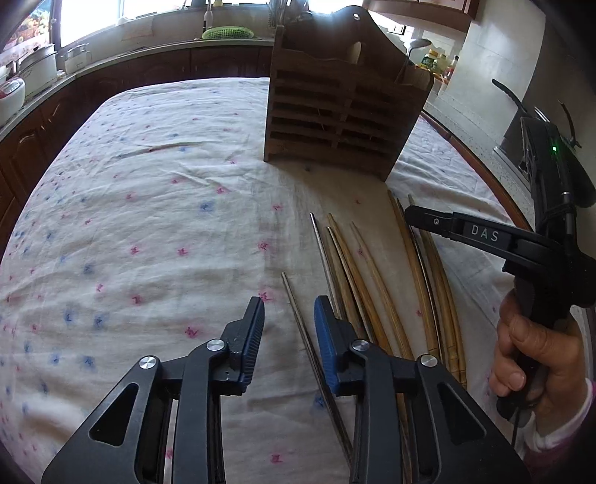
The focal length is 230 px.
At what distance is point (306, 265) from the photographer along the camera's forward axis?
0.517 ft

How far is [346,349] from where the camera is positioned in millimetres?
79

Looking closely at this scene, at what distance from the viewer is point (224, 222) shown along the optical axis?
168 millimetres

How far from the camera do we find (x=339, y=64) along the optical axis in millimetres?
141

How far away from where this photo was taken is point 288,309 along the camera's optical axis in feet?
0.449

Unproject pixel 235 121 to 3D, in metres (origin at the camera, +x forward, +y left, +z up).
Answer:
(0.270, 0.069, 0.164)

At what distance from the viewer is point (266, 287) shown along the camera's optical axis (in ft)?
0.470

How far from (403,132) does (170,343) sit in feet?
0.855

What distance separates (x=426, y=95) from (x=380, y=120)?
0.186ft

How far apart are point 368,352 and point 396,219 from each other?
0.161 metres

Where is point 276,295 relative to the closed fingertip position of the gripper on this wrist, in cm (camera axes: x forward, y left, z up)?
(1.1, 0.6, 0.3)

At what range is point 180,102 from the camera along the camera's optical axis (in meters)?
0.302

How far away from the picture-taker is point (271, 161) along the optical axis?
0.223 meters

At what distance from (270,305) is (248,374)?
6.4 centimetres

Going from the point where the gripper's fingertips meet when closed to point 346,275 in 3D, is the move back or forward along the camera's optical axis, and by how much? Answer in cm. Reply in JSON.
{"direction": "forward", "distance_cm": 2.6}

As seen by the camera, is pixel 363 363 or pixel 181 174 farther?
pixel 181 174

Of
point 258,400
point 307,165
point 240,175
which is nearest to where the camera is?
point 258,400

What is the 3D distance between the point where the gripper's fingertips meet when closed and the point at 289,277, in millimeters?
24

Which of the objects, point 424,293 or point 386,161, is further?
point 386,161

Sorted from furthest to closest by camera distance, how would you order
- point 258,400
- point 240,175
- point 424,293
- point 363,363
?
point 240,175 → point 424,293 → point 258,400 → point 363,363

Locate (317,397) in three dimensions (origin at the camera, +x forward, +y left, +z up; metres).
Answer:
(0.107, -0.017, -0.085)

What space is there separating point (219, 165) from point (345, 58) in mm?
168

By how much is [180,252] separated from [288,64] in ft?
0.551

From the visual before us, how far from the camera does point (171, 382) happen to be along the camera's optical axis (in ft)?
0.208

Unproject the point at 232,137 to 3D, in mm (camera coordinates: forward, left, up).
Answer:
(244, 64, 126)

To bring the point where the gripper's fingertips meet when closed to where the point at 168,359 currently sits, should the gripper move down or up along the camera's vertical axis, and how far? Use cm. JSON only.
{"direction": "down", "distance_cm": 3.0}

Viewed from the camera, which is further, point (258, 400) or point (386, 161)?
point (386, 161)
